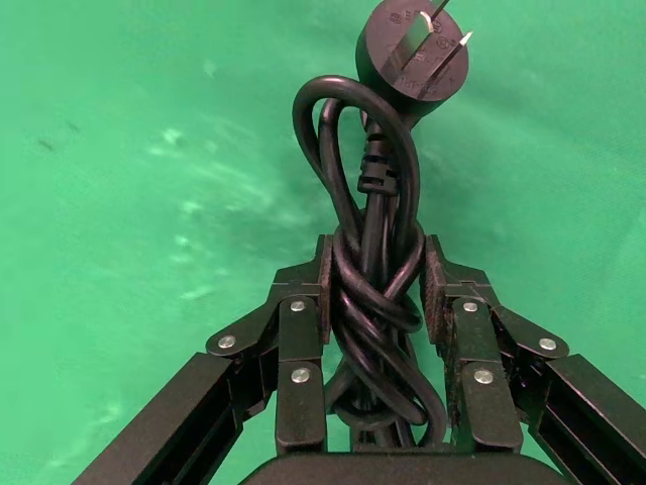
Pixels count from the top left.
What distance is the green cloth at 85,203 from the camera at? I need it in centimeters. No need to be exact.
about 23cm
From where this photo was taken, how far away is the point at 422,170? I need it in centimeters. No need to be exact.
about 22cm
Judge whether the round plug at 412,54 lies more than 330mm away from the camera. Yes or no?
no
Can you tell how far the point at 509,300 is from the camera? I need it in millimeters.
about 231mm
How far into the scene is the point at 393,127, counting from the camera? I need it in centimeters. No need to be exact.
about 14cm
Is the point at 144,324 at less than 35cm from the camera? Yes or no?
yes
